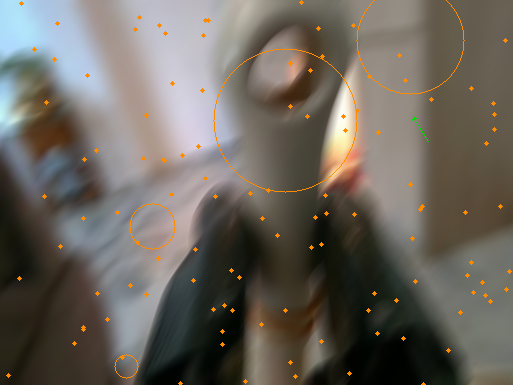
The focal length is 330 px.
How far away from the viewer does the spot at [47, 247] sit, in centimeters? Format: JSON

{"answer_cm": 80.4}

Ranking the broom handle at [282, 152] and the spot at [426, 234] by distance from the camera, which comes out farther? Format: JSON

{"answer": "spot at [426, 234]"}

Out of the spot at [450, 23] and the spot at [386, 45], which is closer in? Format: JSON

{"answer": "spot at [450, 23]"}

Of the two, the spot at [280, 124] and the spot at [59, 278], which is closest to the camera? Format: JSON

{"answer": "spot at [280, 124]"}

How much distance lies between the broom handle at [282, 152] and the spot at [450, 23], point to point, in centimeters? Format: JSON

{"answer_cm": 93.2}

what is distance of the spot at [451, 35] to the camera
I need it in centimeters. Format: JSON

{"answer_cm": 79.2}

